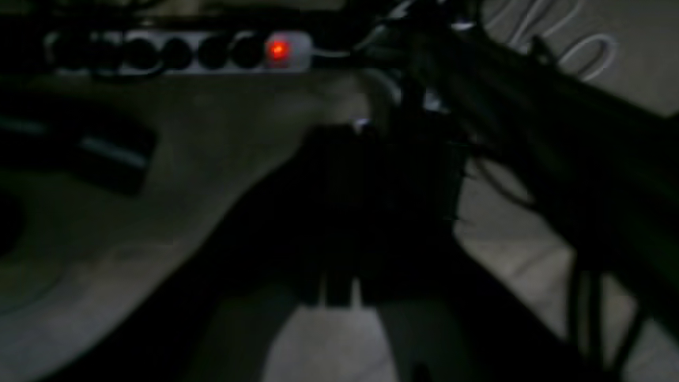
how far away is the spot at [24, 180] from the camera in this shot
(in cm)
About 70.8 centimeters.
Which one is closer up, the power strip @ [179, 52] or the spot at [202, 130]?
The power strip @ [179, 52].
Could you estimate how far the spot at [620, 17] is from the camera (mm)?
About 665 millimeters.
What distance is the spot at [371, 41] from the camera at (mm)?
About 580 millimeters.
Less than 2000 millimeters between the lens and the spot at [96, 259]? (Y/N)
Y.
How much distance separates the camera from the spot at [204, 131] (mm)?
About 697 millimeters.
